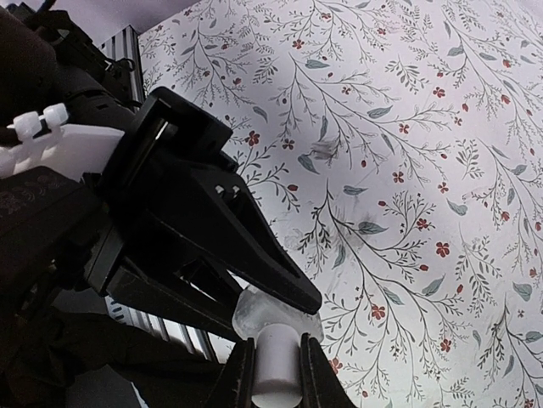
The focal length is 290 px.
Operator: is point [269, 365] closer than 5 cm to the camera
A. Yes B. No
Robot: B.
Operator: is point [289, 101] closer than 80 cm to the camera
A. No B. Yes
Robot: B.
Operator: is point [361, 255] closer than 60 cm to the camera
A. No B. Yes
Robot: B.
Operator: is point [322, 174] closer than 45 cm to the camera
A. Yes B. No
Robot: A.
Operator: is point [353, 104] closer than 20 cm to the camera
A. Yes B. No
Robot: B.
